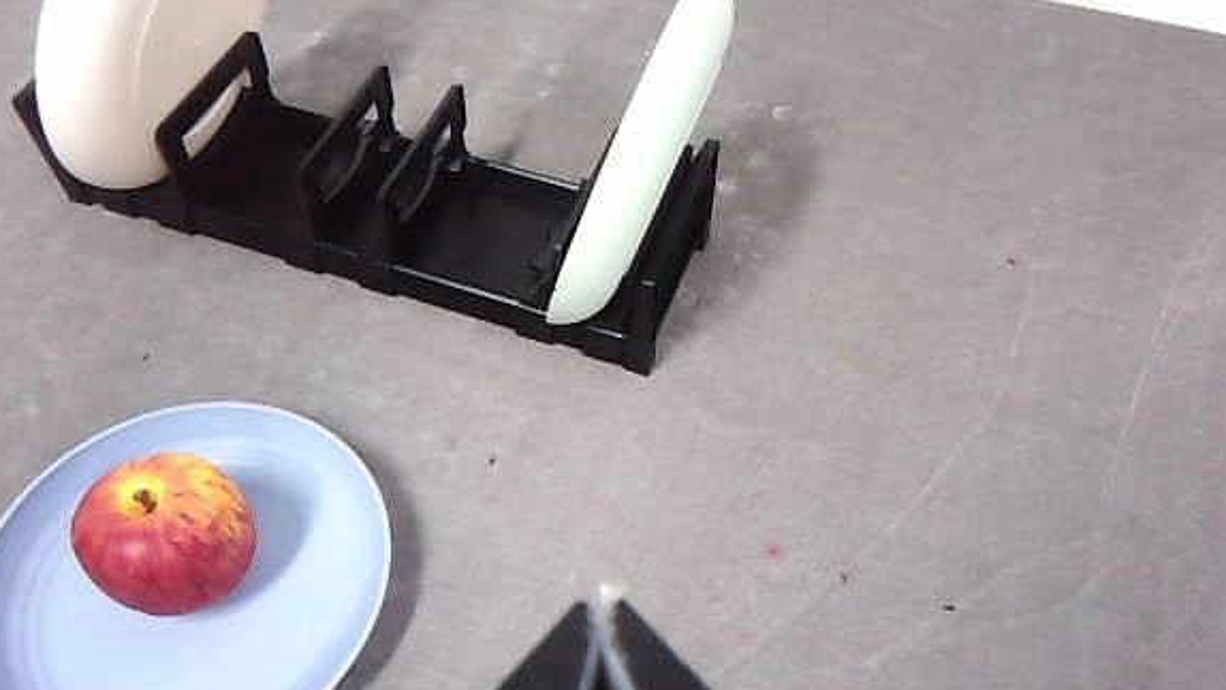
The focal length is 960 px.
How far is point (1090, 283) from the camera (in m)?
0.592
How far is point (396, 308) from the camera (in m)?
0.581
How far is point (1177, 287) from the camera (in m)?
0.590
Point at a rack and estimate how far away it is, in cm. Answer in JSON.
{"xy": [438, 210], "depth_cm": 61.2}
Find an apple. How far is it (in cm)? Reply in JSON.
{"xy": [165, 530], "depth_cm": 41.7}
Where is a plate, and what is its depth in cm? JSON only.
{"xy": [227, 665], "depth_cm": 46.2}
